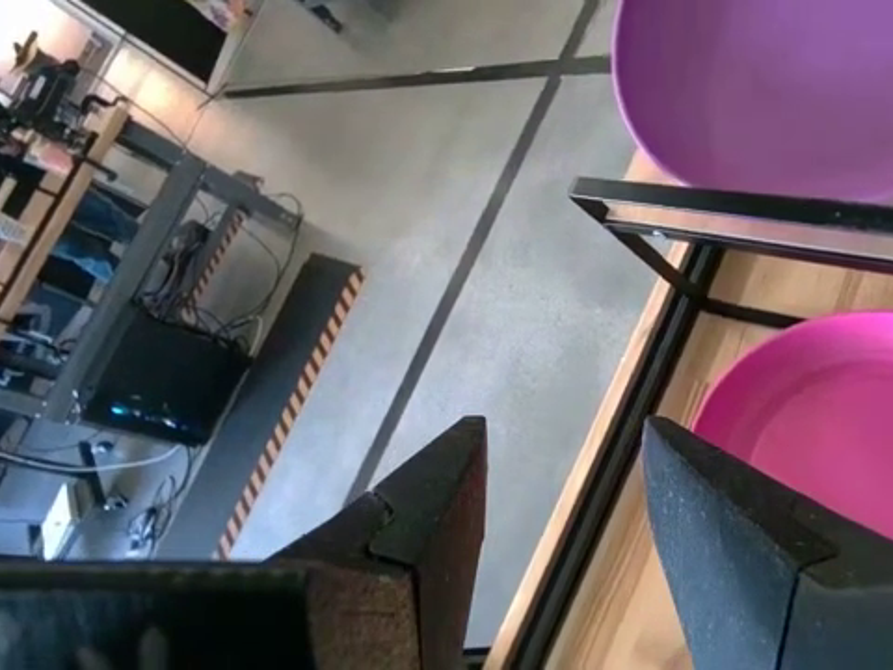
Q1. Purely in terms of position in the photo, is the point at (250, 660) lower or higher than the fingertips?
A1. In the photo, the point at (250, 660) appears lower than the fingertips.

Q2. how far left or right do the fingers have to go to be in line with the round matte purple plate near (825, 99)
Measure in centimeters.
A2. My estimate is 13.3 centimeters to the right.

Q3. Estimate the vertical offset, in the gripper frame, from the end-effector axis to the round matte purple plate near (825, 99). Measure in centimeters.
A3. Go 6.6 centimeters up.

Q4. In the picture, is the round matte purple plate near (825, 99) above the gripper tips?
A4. Yes.

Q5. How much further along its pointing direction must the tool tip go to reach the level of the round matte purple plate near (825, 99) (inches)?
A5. 8.1 inches.

